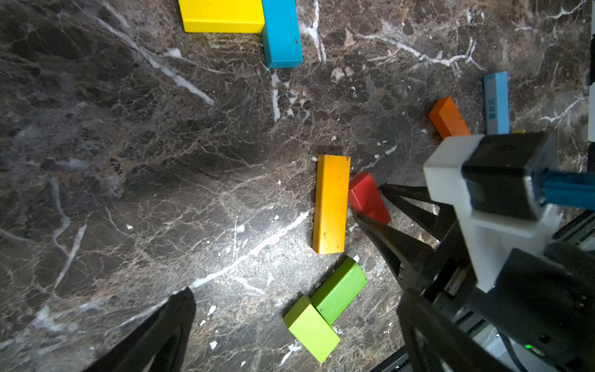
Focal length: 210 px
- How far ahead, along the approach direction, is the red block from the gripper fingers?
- 12.4 cm
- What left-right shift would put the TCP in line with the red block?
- 7.4 cm right
